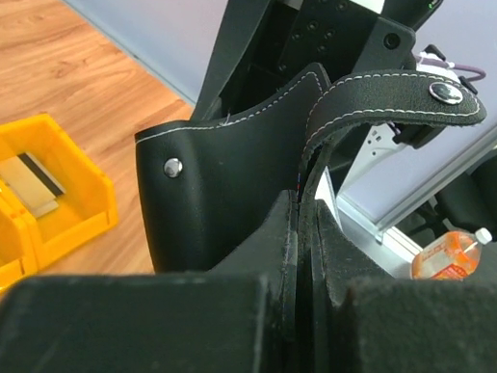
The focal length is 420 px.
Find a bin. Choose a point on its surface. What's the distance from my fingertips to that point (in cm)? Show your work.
Where the fingertips would meet: pixel (305, 197), depth ~ 14.9 cm
Bin: pixel (86, 214), depth ~ 59.2 cm
Ahead = object depth - fingertip depth = 59.2 - 14.9 = 44.3 cm
Right of the fingertips ~ -31.7 cm
Down from the fingertips ~ 8.0 cm
Total distance = sqrt(ahead**2 + right**2 + down**2) = sqrt(44.3**2 + (-31.7)**2 + 8.0**2) = 55.1 cm
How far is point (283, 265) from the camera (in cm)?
8.2
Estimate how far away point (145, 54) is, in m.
0.983
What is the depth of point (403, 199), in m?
0.992
